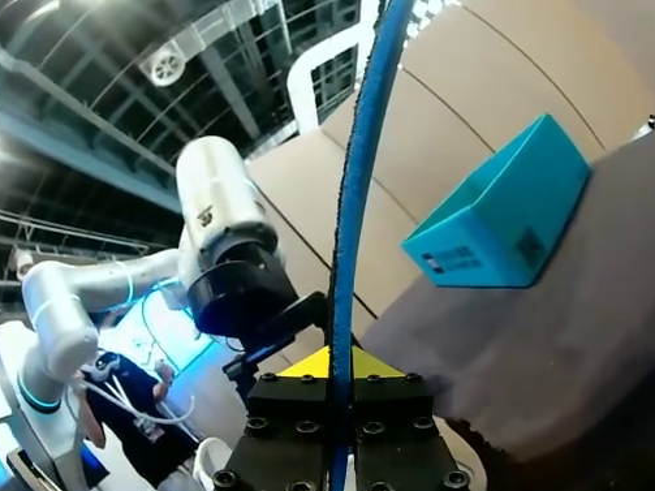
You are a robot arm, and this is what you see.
**Give the depth of the insole at column 357, row 188 relative to the camera.**
About 7.8 cm

**Estimate the distance from the camera to point column 468, row 373.**
About 27.0 cm

**is point column 482, row 245 closer than 20 cm to the camera
(Y/N)**
N

**the depth at point column 242, row 86?**
About 441.8 cm

**In this picture, how far from the camera is point column 477, row 95?**
About 153.6 cm

**Nearer to camera: point column 278, row 42, or point column 417, row 110?**
Point column 417, row 110

